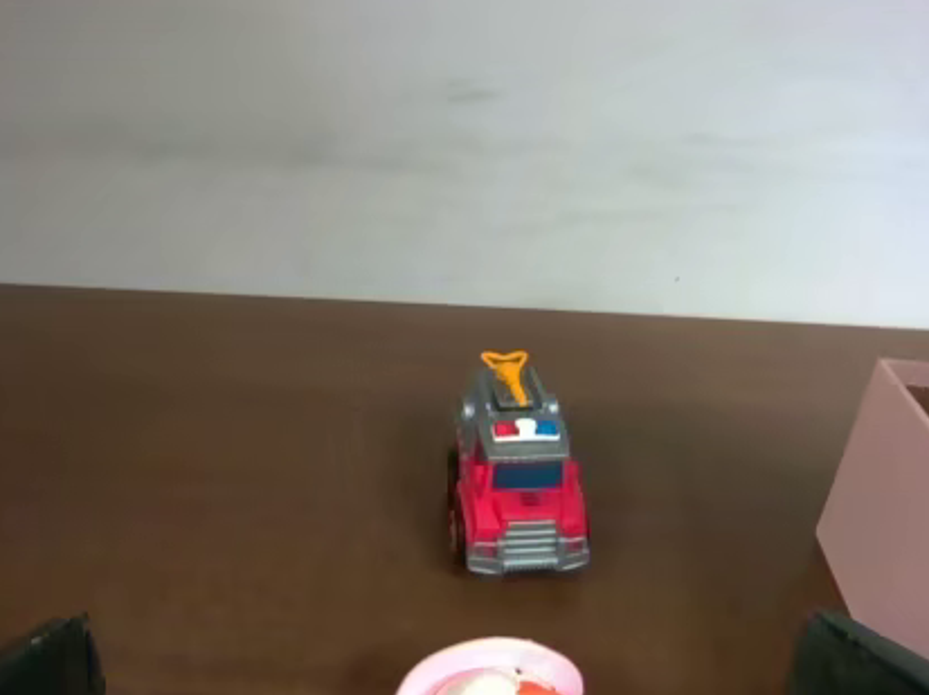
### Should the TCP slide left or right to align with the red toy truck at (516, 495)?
right

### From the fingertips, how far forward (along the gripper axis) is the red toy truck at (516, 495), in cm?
21.0 centimeters

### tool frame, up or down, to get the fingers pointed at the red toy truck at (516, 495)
down

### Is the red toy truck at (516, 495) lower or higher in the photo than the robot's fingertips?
higher

